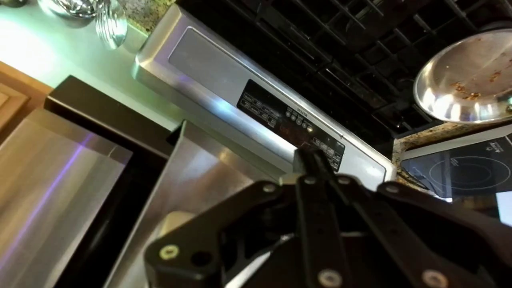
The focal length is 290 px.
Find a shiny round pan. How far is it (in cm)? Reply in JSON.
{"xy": [460, 80], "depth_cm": 69.9}
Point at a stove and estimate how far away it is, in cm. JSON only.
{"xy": [216, 67], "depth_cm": 65.3}
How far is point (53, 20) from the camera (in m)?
0.560
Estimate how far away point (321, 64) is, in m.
0.796
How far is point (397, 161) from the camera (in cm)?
104.1
